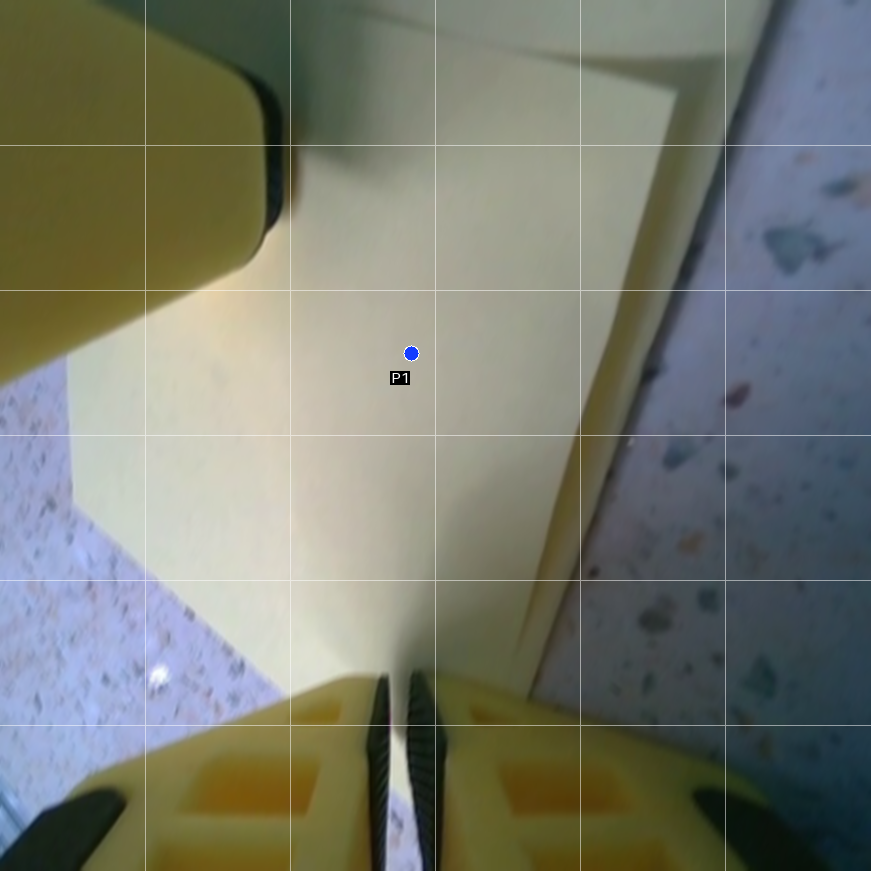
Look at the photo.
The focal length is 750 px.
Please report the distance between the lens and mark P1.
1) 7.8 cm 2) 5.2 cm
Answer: 1
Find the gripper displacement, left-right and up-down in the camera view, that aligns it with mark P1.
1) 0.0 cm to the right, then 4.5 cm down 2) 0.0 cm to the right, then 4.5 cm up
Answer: 2
